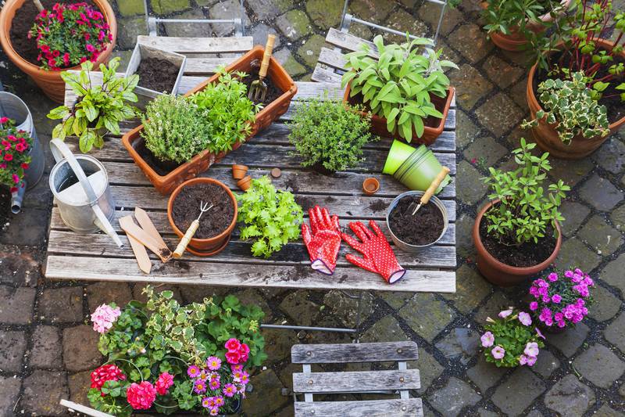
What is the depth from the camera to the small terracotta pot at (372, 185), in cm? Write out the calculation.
Opposite edges: (371, 177), (371, 194)
True size across the line of sight ~ 9.5 cm
Size in pixels = 194 - 177 = 17 px
Focal length ~ 640 px
Depth = focal length * true size / size in pixels = 640 * 9.5 / 17 = 357.6 cm
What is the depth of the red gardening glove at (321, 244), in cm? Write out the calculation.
Opposite edges: (320, 206), (320, 272)
True size across the line of sight ~ 33.6 cm
Size in pixels = 272 - 206 = 66 px
Depth = focal length * true size / size in pixels = 640 * 33.6 / 66 = 325.8 cm
